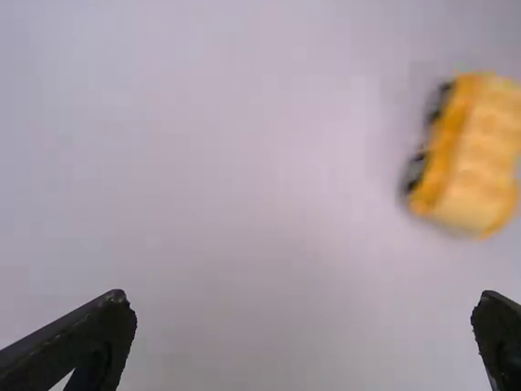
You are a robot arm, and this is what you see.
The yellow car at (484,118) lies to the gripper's right.
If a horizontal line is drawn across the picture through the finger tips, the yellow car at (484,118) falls above it.
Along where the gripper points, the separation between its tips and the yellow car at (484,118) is 5.4 in.
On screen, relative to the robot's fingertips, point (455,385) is lower.
